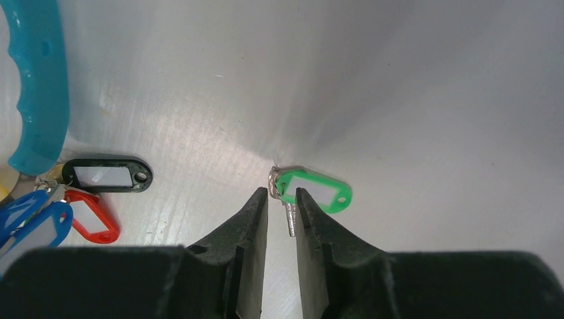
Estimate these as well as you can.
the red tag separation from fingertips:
13 cm.
